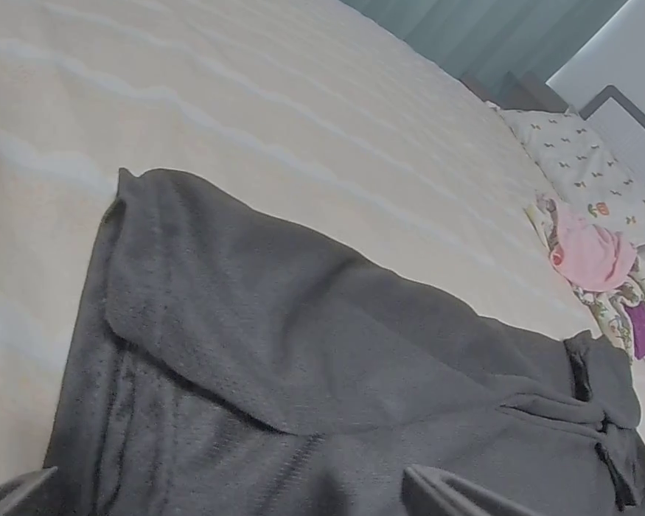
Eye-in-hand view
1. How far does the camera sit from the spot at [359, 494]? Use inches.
4.9 in.
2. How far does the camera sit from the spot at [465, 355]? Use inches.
8.3 in.
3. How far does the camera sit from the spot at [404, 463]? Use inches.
5.7 in.
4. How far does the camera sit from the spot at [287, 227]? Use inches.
6.5 in.
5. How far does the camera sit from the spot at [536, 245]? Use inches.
21.8 in.
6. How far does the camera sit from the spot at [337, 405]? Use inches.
5.5 in.
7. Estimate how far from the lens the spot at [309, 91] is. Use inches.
Its depth is about 13.8 in.
